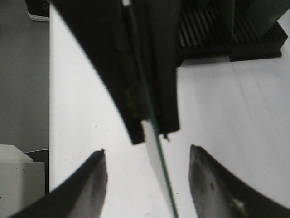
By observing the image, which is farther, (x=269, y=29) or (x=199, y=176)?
(x=269, y=29)

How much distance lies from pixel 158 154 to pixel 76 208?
40mm

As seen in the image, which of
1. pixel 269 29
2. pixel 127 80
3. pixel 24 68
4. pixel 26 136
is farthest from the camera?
pixel 24 68

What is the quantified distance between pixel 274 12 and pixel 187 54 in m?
0.138

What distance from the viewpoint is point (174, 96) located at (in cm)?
7.0

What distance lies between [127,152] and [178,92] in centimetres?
11.8

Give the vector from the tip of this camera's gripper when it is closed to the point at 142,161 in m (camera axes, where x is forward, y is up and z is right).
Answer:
(0.174, -0.043, -0.004)

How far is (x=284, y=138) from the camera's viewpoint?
32.2 cm

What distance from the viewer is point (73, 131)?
297 mm

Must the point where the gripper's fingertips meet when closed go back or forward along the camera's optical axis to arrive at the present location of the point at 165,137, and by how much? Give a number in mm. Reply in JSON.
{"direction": "back", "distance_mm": 35}

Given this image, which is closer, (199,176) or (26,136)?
(199,176)

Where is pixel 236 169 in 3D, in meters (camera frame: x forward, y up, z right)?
(0.298, -0.087, 0.123)

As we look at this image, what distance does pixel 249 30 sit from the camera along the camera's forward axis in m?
0.357

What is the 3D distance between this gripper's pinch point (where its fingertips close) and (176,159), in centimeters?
18.9

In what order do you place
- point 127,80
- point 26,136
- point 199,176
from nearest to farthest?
point 127,80, point 199,176, point 26,136

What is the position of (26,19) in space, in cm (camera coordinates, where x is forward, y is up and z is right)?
(126.8, 47.7, -65.7)

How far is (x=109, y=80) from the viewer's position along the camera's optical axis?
65mm

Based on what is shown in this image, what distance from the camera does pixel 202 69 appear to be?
1.183 feet

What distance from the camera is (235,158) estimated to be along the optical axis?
30.4 cm

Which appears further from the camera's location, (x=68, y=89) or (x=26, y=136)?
(x=26, y=136)

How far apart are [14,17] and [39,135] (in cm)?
72.4

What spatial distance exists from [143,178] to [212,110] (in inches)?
5.57

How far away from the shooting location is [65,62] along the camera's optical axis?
13.45 inches

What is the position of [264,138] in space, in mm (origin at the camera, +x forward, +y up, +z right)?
(320, -50, 172)

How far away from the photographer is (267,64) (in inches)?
14.83

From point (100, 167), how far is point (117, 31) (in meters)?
0.064

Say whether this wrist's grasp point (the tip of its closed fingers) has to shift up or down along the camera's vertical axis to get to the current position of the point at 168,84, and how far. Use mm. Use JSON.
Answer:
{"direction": "up", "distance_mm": 38}
